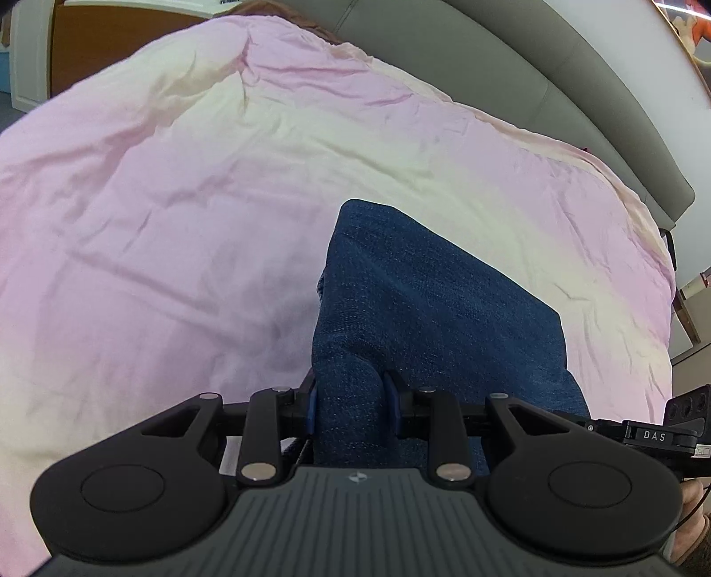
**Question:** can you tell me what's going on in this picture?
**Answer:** a black gripper is over a bed with a pale pink and yellow cover, with a bunched-up dark blue cloth at its jaws and a padded headboard behind.

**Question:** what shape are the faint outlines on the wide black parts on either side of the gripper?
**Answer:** they're rounded ovals.

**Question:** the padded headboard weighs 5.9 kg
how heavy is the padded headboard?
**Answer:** it weighs 5.9 kg.

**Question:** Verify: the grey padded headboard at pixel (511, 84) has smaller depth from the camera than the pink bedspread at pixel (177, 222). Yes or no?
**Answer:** No.

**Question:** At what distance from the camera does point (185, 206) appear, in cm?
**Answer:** 25.9

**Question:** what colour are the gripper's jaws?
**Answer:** black

